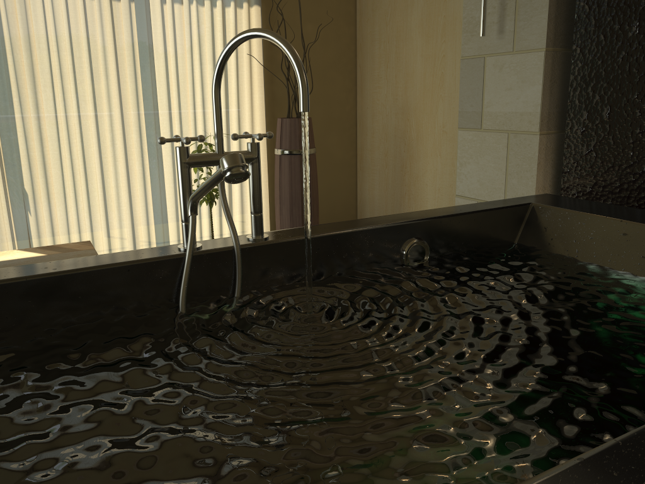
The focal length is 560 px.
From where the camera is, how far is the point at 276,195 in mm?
2975

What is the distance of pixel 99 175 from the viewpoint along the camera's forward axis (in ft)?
10.3

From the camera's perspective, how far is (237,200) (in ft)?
11.7

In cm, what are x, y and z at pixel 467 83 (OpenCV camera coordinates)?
(64, -66, 246)

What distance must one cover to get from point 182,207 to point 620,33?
1.56 meters

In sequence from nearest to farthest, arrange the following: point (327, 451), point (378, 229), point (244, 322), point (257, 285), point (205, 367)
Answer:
point (327, 451) < point (205, 367) < point (244, 322) < point (257, 285) < point (378, 229)

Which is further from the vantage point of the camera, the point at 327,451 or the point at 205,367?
the point at 205,367

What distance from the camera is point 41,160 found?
299 cm

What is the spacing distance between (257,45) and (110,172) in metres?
1.17

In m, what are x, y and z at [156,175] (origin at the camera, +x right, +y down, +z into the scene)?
(-0.98, -0.34, 3.30)

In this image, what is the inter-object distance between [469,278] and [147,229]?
2.42 meters

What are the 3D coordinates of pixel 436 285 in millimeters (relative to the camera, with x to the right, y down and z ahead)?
(269, 122, 1320)

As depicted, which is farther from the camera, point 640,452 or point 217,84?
point 217,84

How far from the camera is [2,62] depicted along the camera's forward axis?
282cm

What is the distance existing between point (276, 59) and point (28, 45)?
140 cm

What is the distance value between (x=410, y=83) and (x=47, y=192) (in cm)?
215

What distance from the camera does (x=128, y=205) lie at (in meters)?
3.25

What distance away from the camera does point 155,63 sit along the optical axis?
3163mm

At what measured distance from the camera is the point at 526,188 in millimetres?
2252

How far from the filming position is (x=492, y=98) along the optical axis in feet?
7.71

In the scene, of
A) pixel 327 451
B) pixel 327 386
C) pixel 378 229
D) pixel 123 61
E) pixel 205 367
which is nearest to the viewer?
pixel 327 451

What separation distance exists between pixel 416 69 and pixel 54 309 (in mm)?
2656

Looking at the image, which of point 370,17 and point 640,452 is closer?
point 640,452
